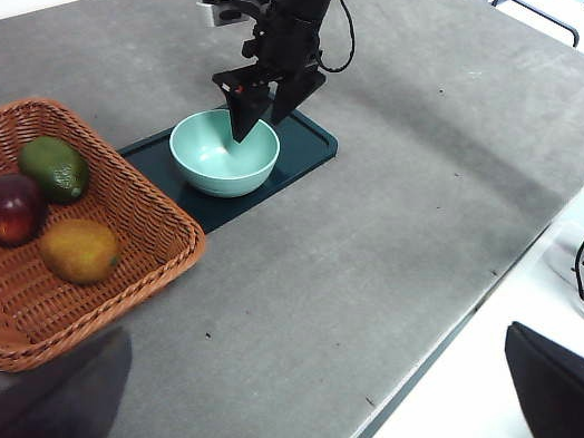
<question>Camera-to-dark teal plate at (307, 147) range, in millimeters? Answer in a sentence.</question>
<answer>The depth of the dark teal plate at (307, 147) is 665 millimetres.</answer>
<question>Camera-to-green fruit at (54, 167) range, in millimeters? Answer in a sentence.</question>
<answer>Seen from the camera, the green fruit at (54, 167) lies at a depth of 514 millimetres.</answer>
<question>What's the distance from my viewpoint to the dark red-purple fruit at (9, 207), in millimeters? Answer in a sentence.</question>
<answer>Along the camera's viewing axis, the dark red-purple fruit at (9, 207) is 473 millimetres out.</answer>
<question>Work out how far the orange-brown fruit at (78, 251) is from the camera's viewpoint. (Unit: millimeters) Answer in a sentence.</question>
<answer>The orange-brown fruit at (78, 251) is at a depth of 456 millimetres.</answer>
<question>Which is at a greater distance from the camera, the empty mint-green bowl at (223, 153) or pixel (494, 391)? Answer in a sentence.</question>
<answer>Of the empty mint-green bowl at (223, 153) and pixel (494, 391), the camera is farther from the empty mint-green bowl at (223, 153).</answer>
